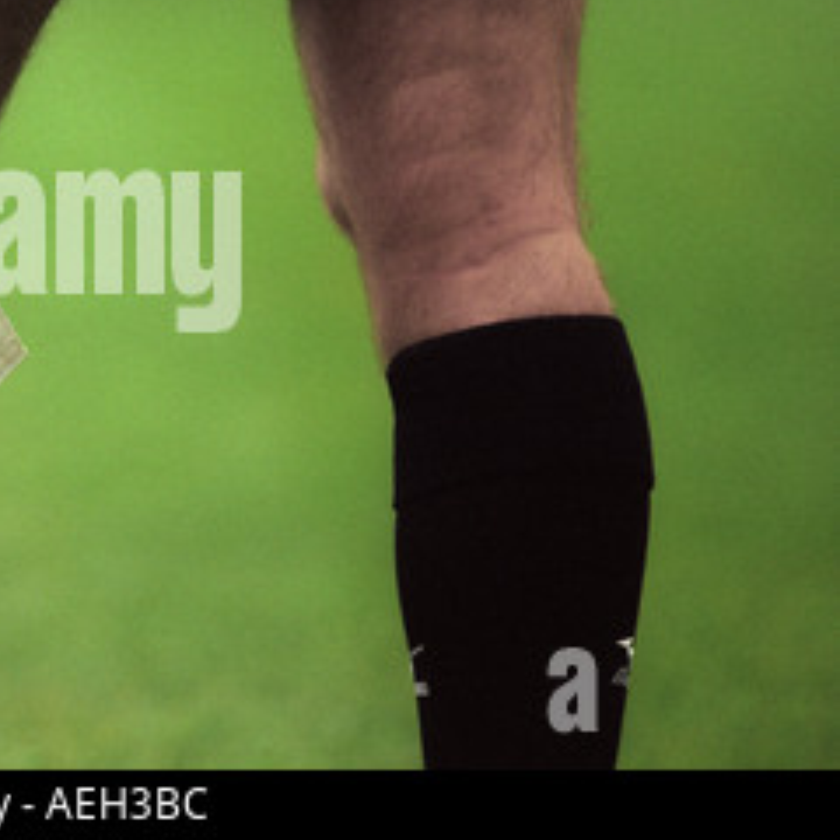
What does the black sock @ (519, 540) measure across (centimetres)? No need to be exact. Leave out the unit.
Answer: 11
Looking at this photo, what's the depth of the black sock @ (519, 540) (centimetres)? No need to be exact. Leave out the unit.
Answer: 187
